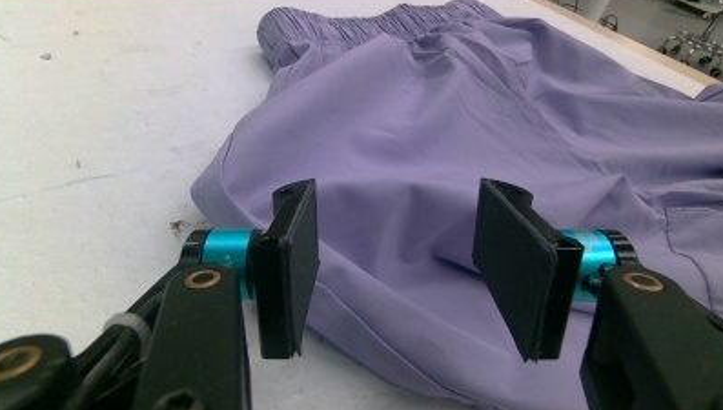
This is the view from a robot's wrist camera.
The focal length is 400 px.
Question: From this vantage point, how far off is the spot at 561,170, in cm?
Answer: 22.6 centimetres

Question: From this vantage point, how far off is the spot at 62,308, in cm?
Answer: 12.6 centimetres

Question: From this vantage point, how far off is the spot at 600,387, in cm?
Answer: 7.0 centimetres

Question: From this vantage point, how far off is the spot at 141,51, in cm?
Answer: 24.5 centimetres

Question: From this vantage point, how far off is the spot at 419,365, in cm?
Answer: 10.9 centimetres

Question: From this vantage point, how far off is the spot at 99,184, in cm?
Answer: 16.4 centimetres

